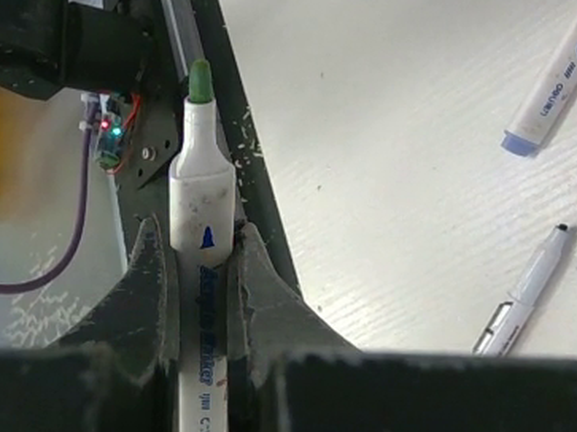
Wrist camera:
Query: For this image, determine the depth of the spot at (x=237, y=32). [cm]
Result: 38.4
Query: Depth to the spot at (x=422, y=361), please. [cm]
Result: 3.7
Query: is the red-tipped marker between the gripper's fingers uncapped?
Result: it's uncapped, but its tip is green, not red.
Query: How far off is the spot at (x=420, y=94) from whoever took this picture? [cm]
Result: 27.6
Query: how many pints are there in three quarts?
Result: six pints
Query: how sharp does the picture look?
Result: a bit soft and low resolution
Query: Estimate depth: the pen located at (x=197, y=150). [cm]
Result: 11.4
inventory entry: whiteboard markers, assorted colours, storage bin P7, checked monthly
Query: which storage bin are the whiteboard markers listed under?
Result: they're listed under storage bin P7.
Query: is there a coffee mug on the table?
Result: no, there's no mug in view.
